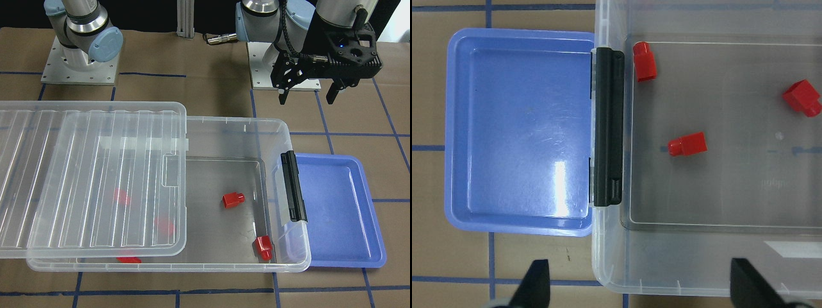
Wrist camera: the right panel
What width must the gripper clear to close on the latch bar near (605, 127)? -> Probably around 32 mm.
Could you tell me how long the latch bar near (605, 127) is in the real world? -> Roughly 176 mm.
